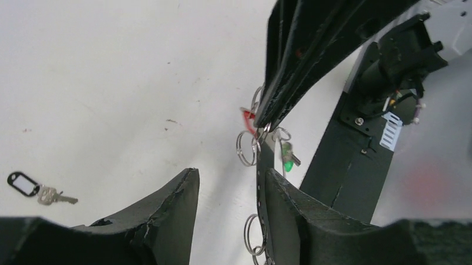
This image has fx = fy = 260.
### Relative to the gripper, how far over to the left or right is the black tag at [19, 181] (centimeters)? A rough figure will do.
Probably 31 cm left.

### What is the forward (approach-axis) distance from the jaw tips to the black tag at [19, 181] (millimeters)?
The black tag at [19, 181]: 107 mm.

